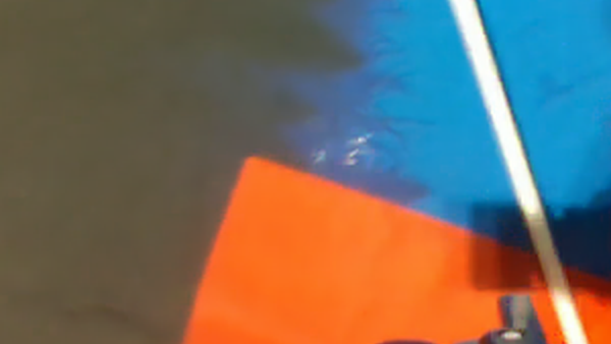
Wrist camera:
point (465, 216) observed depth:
307 millimeters
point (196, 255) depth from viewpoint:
325 millimeters
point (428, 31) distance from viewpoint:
303 millimeters
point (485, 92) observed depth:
302 millimeters
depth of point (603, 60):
294 millimeters
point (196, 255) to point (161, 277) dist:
14 millimeters
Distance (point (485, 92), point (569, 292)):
73 millimeters
